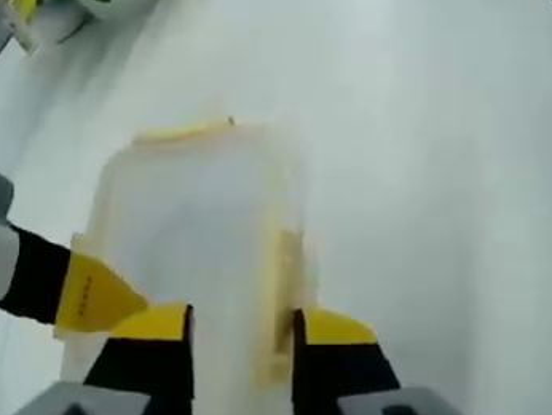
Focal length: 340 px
> The spot at (439, 160) — depth, in cm? A rough figure will do.
It's 19 centimeters away.
> So how far is the spot at (439, 160) from the spot at (394, 267), in cm? A rough figure will do.
I'd say 7 centimeters.
> Between the spot at (439, 141) and the spot at (236, 243), how far is it, in cm? A rough figure will do.
That's roughly 14 centimeters.
> does the camera sit more than 16 centimeters from the spot at (236, 243)
yes
